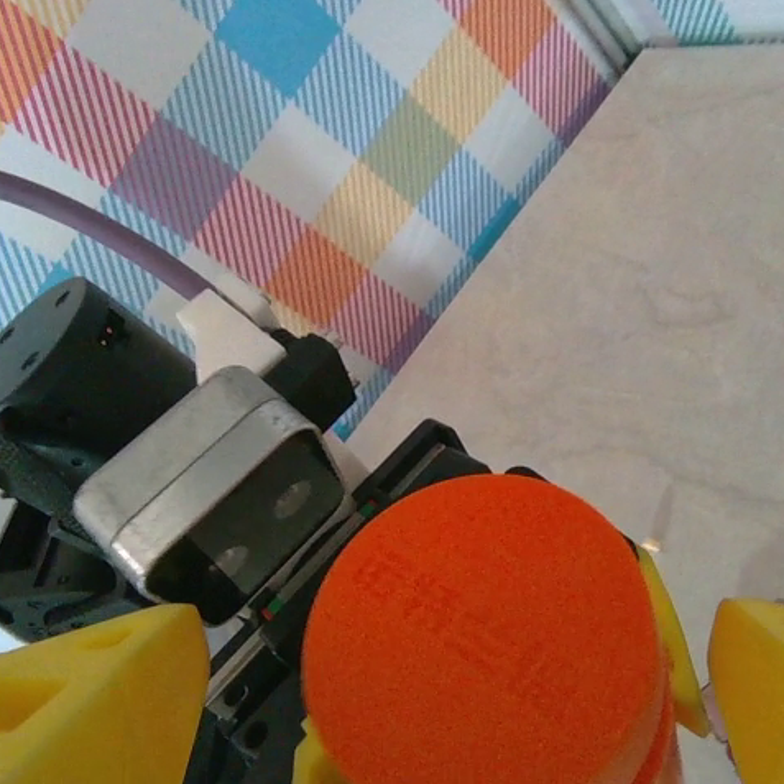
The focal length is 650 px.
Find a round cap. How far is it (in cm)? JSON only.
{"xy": [479, 636], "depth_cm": 8.4}
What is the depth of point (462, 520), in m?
0.095
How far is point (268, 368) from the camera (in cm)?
13.7
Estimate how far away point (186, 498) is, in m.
0.111
